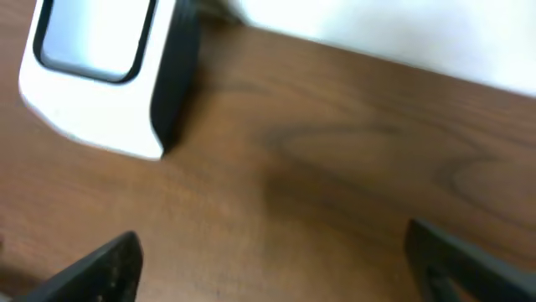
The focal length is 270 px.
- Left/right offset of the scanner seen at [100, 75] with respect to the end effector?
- Left by 10.1 centimeters
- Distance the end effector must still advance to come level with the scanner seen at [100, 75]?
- 9.5 centimeters
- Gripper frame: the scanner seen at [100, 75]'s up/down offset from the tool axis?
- Up by 4.4 centimeters
